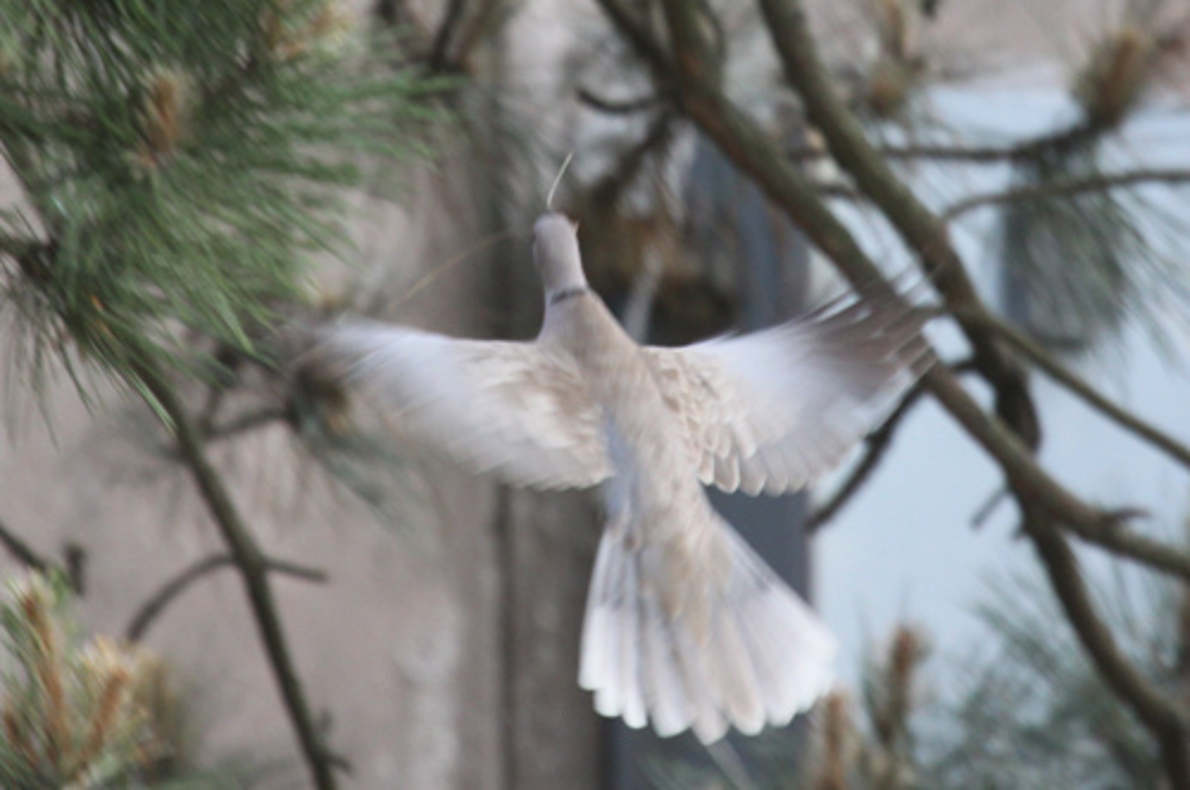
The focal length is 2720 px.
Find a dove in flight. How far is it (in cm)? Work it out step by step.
Position in the image: (658, 469)
Edge pixels: (348, 322), (834, 641)
Apparent size = sqrt((834 - 348)^2 + (641 - 322)^2) = 581 px
Physical size: about 38.0 cm
Depth = focal length * physical size / apparent size = 2720 * 38.0 / 581 = 177.9 cm
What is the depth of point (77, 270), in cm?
172.6
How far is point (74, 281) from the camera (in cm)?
171.6
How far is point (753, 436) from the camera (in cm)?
182.8
